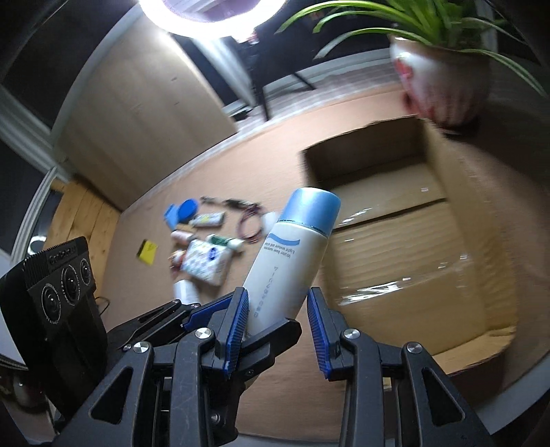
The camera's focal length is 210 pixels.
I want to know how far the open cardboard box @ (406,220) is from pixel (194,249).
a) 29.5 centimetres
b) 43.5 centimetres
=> a)
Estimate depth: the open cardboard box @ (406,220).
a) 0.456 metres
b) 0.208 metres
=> b)
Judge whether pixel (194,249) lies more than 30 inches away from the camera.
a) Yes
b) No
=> b)
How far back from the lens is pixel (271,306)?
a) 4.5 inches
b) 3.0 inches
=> a)
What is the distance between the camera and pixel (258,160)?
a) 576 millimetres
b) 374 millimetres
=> b)
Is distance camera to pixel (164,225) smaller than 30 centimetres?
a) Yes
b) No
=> b)
